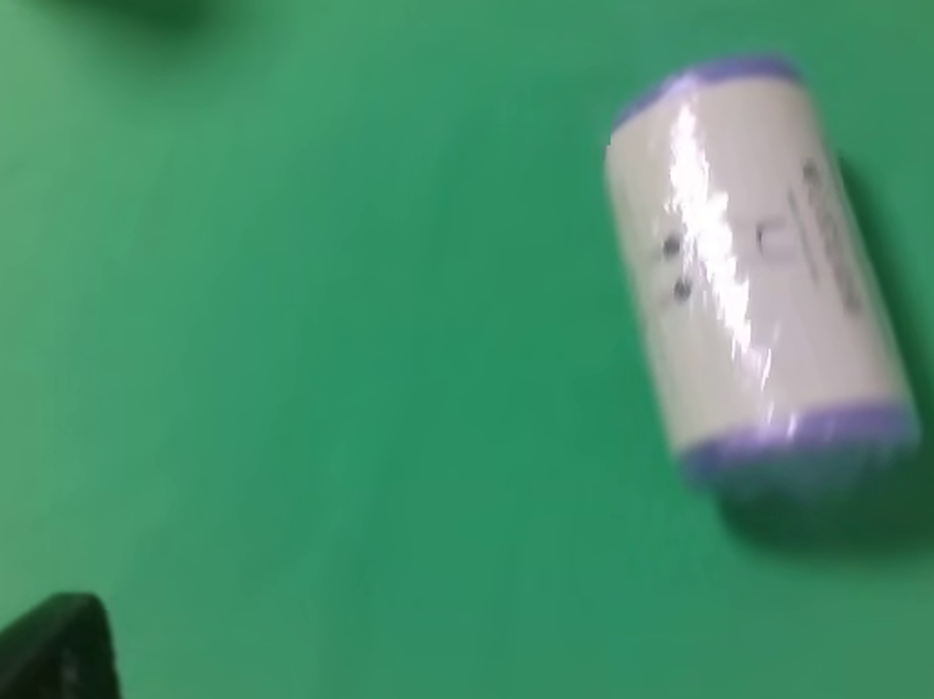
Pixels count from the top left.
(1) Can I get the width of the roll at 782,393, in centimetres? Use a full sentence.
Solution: The width of the roll at 782,393 is 6.1 centimetres.
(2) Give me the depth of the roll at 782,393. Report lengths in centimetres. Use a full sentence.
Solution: The distance from the camera to the roll at 782,393 is 27.2 centimetres.
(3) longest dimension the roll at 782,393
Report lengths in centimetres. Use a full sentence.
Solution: In real life, the roll at 782,393 is about 11.9 centimetres long.
